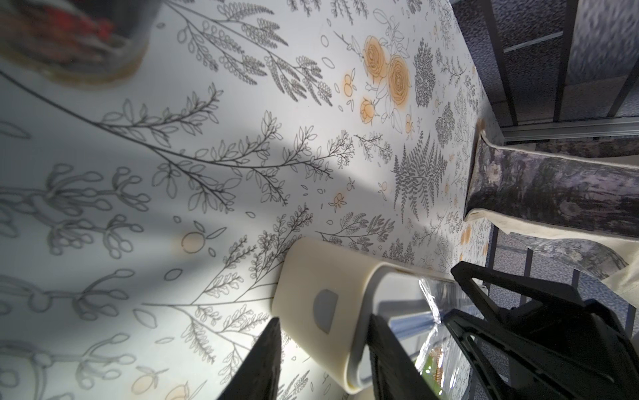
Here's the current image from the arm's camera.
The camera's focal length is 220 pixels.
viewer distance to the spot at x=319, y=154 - 0.146 m
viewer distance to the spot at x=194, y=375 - 0.104 m
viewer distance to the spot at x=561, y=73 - 0.426 m
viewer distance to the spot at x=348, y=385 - 0.093 m
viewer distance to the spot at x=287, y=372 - 0.146 m
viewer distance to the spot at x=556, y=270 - 0.611 m
